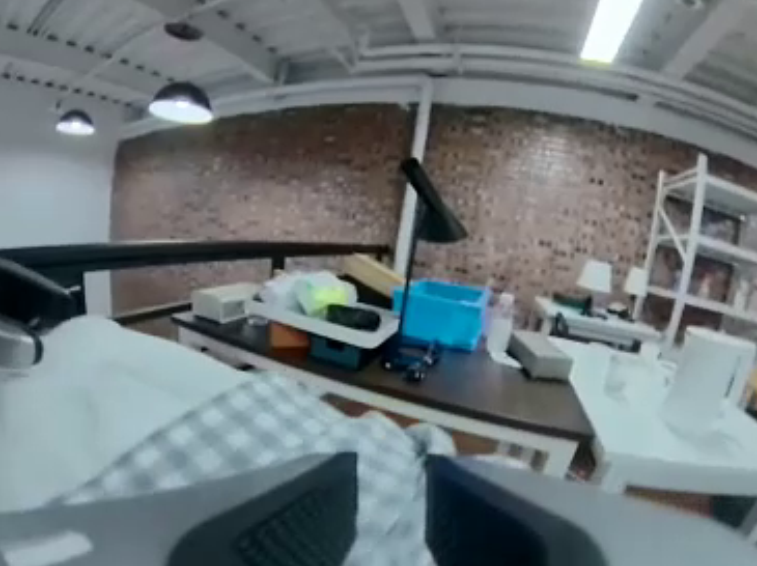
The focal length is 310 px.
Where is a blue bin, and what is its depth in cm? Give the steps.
Location: (449, 314)
Edge pixels: (409, 308), (485, 320)
Apparent size = sqrt((485 - 409)**2 + (320 - 308)**2) = 77 px
Real size ~ 24.1 cm
Distance = focal length * real size / apparent size = 310 * 24.1 / 77 = 97.0 cm
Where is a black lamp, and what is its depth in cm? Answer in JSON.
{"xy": [434, 220], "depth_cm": 76.6}
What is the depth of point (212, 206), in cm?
371.0
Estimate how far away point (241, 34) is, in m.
2.377
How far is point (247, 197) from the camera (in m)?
3.483
